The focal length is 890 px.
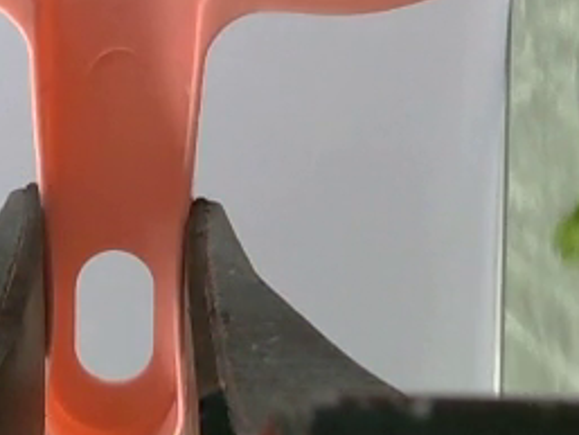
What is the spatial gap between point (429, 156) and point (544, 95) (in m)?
0.097

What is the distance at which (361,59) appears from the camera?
64.9 centimetres

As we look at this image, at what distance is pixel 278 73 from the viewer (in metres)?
0.633

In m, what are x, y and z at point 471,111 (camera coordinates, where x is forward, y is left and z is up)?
(0.676, -0.134, 0.080)

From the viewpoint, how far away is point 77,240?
0.450ft

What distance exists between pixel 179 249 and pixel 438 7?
562mm

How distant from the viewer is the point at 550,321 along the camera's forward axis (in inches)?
23.68

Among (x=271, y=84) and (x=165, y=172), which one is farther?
(x=271, y=84)

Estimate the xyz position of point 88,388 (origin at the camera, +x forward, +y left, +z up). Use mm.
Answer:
(143, 32, -27)

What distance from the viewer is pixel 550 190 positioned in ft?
1.979

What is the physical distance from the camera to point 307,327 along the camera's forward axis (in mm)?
96

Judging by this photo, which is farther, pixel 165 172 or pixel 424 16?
pixel 424 16

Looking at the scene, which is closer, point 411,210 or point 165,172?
point 165,172

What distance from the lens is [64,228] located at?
0.444 ft

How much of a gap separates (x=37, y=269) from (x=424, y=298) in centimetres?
58.3

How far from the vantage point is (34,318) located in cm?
10.9

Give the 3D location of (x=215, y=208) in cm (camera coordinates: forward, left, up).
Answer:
(13.8, 1.2, 0.2)

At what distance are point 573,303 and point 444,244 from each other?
119mm

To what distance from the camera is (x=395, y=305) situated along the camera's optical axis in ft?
2.196
